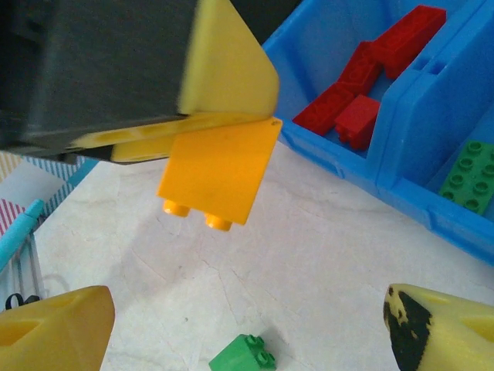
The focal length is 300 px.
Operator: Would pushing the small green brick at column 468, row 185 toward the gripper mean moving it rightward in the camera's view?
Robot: no
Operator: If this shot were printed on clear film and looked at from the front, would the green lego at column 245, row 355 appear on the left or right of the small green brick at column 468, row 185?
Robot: left
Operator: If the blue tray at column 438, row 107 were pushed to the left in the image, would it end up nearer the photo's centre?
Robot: yes
